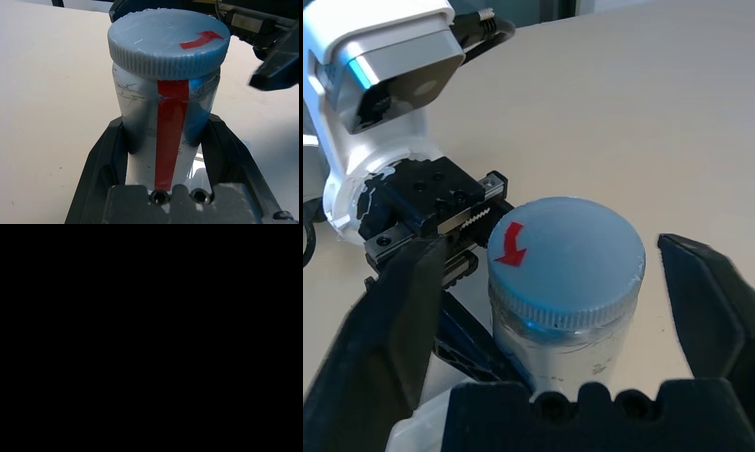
The bottle at column 168, row 121 lies at roughly 7.9 centimetres from the camera.
Of the spot at column 227, row 171 and the spot at column 167, row 210, the one with the larger depth is the spot at column 227, row 171.
Relative to the camera, the spot at column 125, row 20 sits at a depth of 7.9 centimetres.
Measured from the camera, the closer of the spot at column 169, row 88 and the spot at column 270, row 18 is the spot at column 169, row 88.
Judging by eye, the spot at column 163, row 31 is 7.1 centimetres from the camera.
The camera sees the spot at column 143, row 111 at a depth of 7.7 centimetres.
